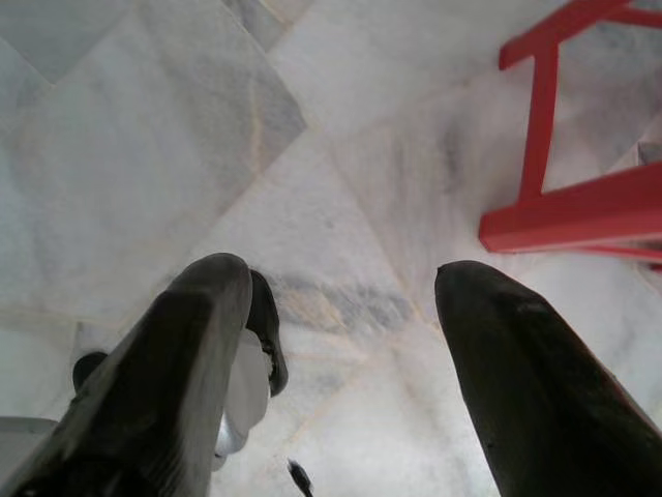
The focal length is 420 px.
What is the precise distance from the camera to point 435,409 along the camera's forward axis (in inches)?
25.64

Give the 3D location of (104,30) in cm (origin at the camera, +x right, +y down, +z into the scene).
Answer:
(-34.6, -32.5, 64.0)

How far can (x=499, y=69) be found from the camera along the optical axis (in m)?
0.651

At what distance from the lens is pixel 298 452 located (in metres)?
0.645

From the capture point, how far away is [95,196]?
0.639 m

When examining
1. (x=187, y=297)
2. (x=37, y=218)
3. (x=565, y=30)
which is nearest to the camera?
(x=187, y=297)

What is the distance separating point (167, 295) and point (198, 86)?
64.2 cm

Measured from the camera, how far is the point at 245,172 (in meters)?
0.642

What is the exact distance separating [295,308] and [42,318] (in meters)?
0.388

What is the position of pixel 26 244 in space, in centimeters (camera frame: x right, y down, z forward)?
(-46.5, 0.5, 63.6)

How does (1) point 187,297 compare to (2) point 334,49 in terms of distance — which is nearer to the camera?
(1) point 187,297

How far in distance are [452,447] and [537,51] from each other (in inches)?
23.55

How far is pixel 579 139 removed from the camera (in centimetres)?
65.4

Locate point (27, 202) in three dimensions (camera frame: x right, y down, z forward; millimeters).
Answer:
(-463, -60, 636)

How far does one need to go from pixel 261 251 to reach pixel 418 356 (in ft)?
0.970

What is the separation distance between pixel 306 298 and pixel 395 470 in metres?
0.306

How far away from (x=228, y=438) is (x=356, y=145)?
491mm

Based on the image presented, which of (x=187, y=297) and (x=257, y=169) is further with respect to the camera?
(x=257, y=169)

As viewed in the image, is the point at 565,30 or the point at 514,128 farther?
the point at 514,128

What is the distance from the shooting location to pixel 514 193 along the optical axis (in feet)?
2.136

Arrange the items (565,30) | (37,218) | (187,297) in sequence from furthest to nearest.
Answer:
1. (37,218)
2. (565,30)
3. (187,297)

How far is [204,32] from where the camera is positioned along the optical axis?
0.641 m

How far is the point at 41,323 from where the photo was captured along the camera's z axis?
0.637 metres
